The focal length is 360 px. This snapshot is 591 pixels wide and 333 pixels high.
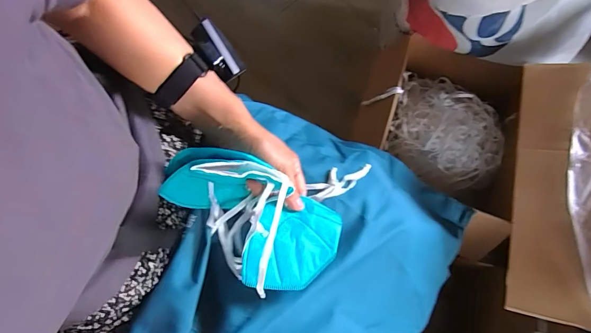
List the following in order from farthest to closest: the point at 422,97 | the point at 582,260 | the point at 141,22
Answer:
the point at 422,97
the point at 582,260
the point at 141,22

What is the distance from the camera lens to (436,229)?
0.553 metres

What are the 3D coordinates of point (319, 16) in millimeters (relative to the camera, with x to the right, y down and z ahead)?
(82, -518, 1240)

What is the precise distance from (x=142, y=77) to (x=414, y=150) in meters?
0.561

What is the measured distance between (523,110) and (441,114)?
0.194 meters

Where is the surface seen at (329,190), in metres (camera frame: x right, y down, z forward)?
(0.046, 0.031, 0.478)

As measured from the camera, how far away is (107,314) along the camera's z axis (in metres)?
0.400

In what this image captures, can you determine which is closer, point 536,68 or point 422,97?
point 536,68

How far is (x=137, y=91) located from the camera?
0.410 meters

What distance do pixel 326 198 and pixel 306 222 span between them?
57mm

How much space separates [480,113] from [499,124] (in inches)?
2.38

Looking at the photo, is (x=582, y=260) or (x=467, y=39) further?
(x=467, y=39)

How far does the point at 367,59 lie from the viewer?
1010 mm

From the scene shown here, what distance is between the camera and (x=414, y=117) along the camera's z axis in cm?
76.8

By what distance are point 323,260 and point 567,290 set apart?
1.026 ft

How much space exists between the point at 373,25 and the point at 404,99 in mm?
486

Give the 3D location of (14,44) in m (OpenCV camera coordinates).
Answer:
(-0.141, -0.061, 0.180)

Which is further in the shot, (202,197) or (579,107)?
(579,107)

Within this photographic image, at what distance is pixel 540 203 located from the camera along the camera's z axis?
50.9 cm

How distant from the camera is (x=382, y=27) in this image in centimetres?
121.1

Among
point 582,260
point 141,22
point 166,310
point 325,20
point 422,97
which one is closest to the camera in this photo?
point 141,22

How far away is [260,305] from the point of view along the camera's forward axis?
1.399 ft

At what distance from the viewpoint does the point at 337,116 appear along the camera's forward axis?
3.510 ft
